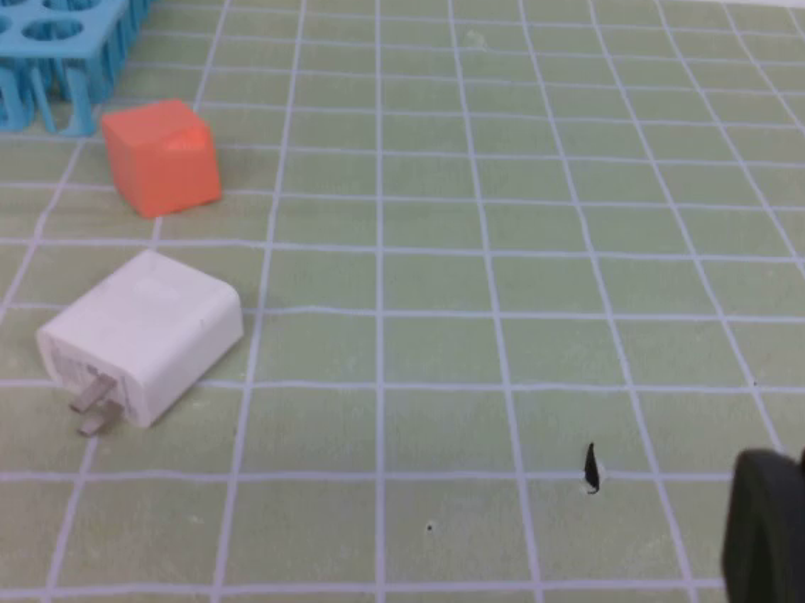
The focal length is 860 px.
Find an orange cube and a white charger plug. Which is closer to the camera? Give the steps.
Orange cube: pixel (163, 156), depth ≈ 37.0 cm
White charger plug: pixel (139, 336), depth ≈ 29.5 cm
Compare the depths: 29.5 < 37.0
Answer: white charger plug
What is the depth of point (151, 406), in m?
0.294
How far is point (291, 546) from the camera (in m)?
0.273
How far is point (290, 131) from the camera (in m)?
0.452
